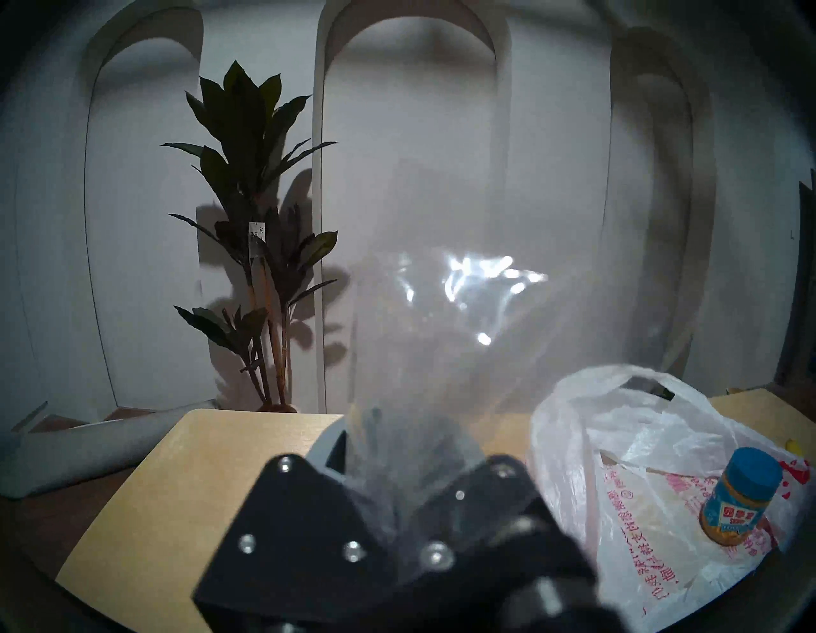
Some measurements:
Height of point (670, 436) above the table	4 cm.
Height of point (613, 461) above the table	0 cm.
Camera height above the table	28 cm.
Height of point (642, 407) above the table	6 cm.
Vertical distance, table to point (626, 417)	5 cm.
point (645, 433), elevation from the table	4 cm.
